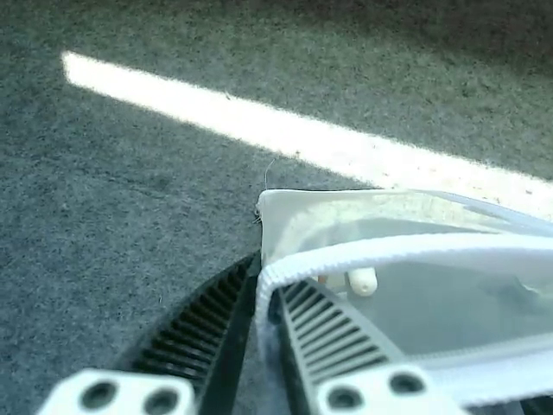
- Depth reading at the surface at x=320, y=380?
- I'd estimate 80 mm.
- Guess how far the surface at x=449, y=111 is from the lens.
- It's about 331 mm away.
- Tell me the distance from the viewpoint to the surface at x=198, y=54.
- About 333 mm.
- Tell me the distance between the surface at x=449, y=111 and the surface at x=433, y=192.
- Just about 75 mm.
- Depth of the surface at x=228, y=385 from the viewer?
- 95 mm, roughly.
